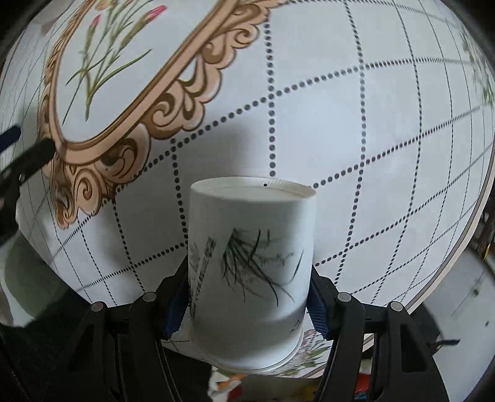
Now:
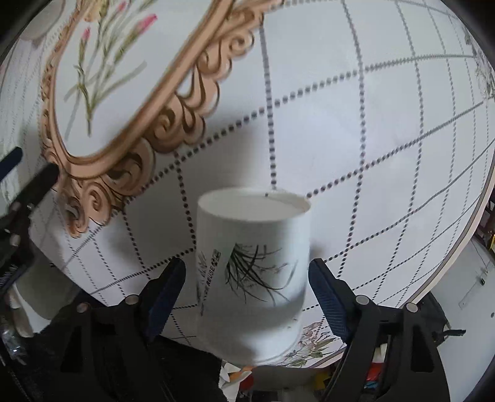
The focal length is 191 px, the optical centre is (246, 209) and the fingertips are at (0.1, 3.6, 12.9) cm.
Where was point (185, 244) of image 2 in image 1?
[176, 238]
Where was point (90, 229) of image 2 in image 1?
[79, 219]
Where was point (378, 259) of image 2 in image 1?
[377, 262]
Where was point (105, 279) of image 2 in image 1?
[90, 275]
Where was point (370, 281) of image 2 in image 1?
[368, 286]
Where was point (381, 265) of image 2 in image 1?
[380, 268]
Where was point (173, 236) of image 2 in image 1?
[163, 229]
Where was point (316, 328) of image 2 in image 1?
[311, 336]
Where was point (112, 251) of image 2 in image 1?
[99, 244]
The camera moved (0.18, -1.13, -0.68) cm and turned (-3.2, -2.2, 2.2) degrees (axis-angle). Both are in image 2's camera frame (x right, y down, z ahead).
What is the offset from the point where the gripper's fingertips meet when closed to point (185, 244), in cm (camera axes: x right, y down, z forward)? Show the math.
Match in image 1: (176, 238)
Lens distortion: small
Without the rotation = (176, 238) rotated by (3.2, 2.2, -2.2) degrees = (186, 229)
Disparity in y = 229 - 244 = -15 px
Pixels from centre = 229 - 209 = 20 px
Depth = (focal length * move down - pixels from centre * move ahead) / disparity = (191 * (-1.13) - 20 * (-0.68)) / (-15) = (-215.83 - (-13.6)) / (-15) = -202.23 / (-15) = 13.5 cm
Right of the camera ≈ -4.5 cm
Down from the camera ≈ 2.6 cm
From the fingertips = (right, down, depth) - fingertips = (-4.5, 2.6, 13.5) - (0.1, 3.6, 12.9) = (-4.6, -1.0, 0.6) cm
Would the fingertips close on that exact spot? maybe
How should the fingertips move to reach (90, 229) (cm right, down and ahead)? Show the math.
Match in image 1: (79, 219)
Lens distortion: large, but it mostly cancels out here
Without the rotation = (79, 219) rotated by (3.2, 2.2, -2.2) degrees = (92, 214)
Disparity in y = 214 - 229 = -15 px
Pixels from centre = 214 - 209 = 5 px
Depth = (focal length * move down - pixels from centre * move ahead) / disparity = (191 * (-1.13) - 5 * (-0.68)) / (-15) = (-215.83 - (-3.4)) / (-15) = -212.43 / (-15) = 14.2 cm
Right of the camera ≈ -15.4 cm
Down from the camera ≈ 2.0 cm
From the fingertips = (right, down, depth) - fingertips = (-15.4, 2.0, 14.2) - (0.1, 3.6, 12.9) = (-15.5, -1.6, 1.3) cm
Would the fingertips close on that exact spot? no
